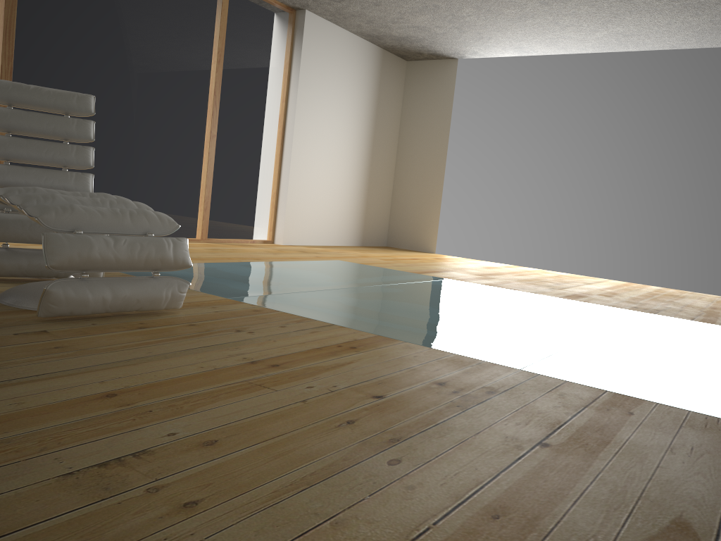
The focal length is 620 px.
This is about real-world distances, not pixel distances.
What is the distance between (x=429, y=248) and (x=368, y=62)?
2417 millimetres

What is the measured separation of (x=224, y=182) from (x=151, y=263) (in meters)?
3.79

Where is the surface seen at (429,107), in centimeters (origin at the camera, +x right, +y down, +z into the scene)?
(89, -185, 800)

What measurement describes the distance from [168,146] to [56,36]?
4.07ft

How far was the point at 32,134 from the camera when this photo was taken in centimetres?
340

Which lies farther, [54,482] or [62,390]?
[62,390]

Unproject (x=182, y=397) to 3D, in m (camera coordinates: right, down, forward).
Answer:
(-0.43, 0.35, 1.50)

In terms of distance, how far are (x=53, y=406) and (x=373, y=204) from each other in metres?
6.74

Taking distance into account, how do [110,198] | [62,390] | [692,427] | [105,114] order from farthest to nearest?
[105,114] > [110,198] > [692,427] > [62,390]

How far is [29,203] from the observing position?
224 centimetres

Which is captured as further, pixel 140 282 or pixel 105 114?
pixel 105 114

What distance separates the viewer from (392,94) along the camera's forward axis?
8004 mm

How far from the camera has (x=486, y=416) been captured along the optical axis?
1.61m

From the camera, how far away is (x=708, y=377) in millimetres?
2369

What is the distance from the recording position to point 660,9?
5.35 m

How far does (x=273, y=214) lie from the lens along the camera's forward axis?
21.8 ft

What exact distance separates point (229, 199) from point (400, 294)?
2919 millimetres

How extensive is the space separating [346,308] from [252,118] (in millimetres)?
3691

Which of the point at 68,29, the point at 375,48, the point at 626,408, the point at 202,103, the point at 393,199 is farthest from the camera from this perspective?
the point at 393,199

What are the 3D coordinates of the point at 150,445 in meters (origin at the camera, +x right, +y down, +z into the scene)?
(-0.41, 0.37, 1.21)

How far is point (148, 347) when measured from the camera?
1920 millimetres

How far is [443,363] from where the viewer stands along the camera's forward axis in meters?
2.14

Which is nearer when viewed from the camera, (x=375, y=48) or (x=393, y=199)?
(x=375, y=48)
